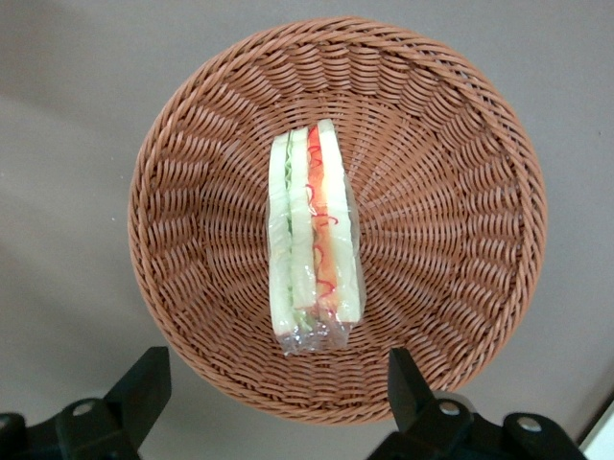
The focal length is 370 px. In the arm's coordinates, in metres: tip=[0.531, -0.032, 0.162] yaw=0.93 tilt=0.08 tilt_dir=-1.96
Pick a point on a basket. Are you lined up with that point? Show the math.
Basket: at (460, 241)
Going straight down, the gripper lands at: (289, 327)
Offset right in the picture ~ 0.123 m
Offset up in the picture ~ 0.021 m
Picture right, in the arm's axes = (cos(yaw), sin(yaw)) = (cos(0.93), sin(0.93)) = (0.598, 0.802)
Picture up, in the arm's axes = (-sin(yaw), cos(yaw)) = (-0.802, 0.598)
Move = offset right * picture right + offset up * picture up = 0.123 * (0.598, 0.802) + 0.021 * (-0.802, 0.598) = (0.057, 0.111) m
New position = tip + move = (0.531, -0.032) + (0.057, 0.111) = (0.588, 0.079) m
Distance to move = sqrt(0.057**2 + 0.111**2) = 0.125 m
Lined up (within 0.02 m)? 0.125 >= 0.02, so no
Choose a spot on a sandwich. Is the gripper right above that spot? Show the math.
Sandwich: at (314, 235)
Going straight down, the gripper lands at: (289, 327)
Offset right in the picture ~ 0.012 m
Offset up in the picture ~ 0.043 m
Picture right, in the arm's axes = (cos(yaw), sin(yaw)) = (cos(0.93), sin(0.93)) = (0.598, 0.802)
Picture up, in the arm's axes = (-sin(yaw), cos(yaw)) = (-0.802, 0.598)
Move = offset right * picture right + offset up * picture up = 0.012 * (0.598, 0.802) + 0.043 * (-0.802, 0.598) = (-0.027, 0.035) m
New position = tip + move = (0.531, -0.032) + (-0.027, 0.035) = (0.504, 0.003) m
Distance to move = sqrt((-0.027)**2 + 0.035**2) = 0.044 m
Lined up (within 0.02 m)? 0.044 >= 0.02, so no
